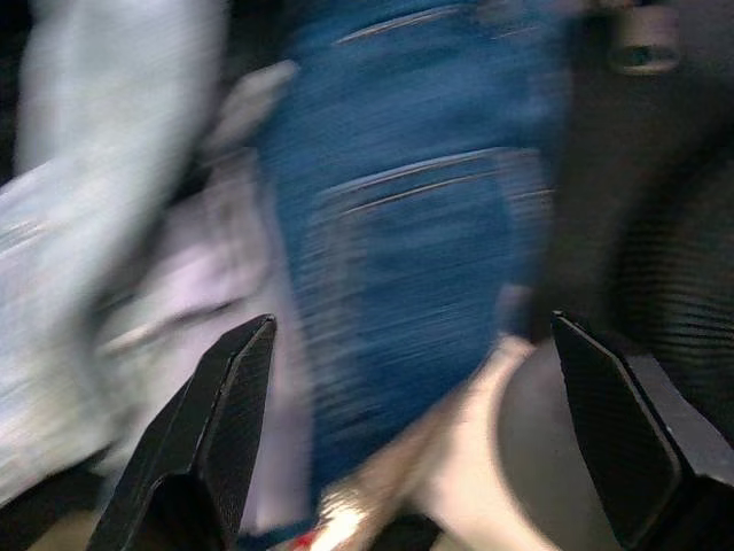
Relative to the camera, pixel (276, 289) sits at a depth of 5.3 inches.
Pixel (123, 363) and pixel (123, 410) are 0.6 inches apart.
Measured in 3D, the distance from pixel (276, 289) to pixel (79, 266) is 2.0 inches.
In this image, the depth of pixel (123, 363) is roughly 5.1 inches.
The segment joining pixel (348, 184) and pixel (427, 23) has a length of 2.8 inches.
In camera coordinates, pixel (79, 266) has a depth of 4.8 inches.
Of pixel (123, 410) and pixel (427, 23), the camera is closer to pixel (123, 410).
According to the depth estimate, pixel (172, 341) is 5.3 inches from the camera.
